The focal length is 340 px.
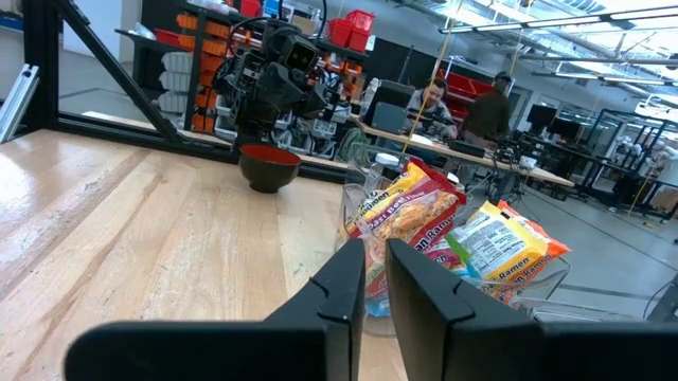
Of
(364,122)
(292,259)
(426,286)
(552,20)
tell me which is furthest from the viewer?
(552,20)

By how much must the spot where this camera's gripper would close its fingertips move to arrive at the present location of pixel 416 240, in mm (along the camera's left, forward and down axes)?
(-65, 235, 30)

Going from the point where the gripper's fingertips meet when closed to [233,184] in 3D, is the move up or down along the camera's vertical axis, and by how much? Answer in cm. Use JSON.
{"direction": "up", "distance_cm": 3.2}

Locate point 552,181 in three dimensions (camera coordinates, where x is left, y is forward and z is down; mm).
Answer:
(-1782, 2864, -90)

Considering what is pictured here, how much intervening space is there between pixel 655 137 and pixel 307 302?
650.1cm

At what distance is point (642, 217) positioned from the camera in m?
5.20

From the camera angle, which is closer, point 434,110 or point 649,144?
point 434,110

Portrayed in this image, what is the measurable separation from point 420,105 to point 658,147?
4340 millimetres

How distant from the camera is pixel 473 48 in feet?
16.81

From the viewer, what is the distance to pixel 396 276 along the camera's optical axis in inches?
3.57

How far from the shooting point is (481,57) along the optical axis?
5.15 metres

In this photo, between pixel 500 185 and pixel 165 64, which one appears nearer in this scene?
pixel 165 64

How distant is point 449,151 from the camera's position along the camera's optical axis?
251.9 centimetres

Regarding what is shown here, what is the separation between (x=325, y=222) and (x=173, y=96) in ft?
8.50

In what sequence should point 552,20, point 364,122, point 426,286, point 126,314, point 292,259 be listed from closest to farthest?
point 426,286 < point 126,314 < point 292,259 < point 364,122 < point 552,20

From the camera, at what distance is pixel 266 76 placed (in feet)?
1.71

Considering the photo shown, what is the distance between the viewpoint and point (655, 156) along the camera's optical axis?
188.38 inches

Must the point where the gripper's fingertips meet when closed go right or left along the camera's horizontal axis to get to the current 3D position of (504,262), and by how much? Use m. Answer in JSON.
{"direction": "right", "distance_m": 0.179}

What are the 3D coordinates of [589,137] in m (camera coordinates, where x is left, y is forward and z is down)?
(-3.666, 4.996, -0.815)

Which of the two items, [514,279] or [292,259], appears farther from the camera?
[292,259]

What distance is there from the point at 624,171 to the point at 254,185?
234.64 inches

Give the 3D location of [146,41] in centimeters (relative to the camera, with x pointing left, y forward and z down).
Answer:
(188.8, 328.4, -146.1)

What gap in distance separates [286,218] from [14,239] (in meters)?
0.32

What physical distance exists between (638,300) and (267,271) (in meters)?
3.61

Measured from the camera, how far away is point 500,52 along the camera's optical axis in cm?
510.8

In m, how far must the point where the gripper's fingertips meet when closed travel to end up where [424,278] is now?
0.04

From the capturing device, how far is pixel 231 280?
0.37 metres
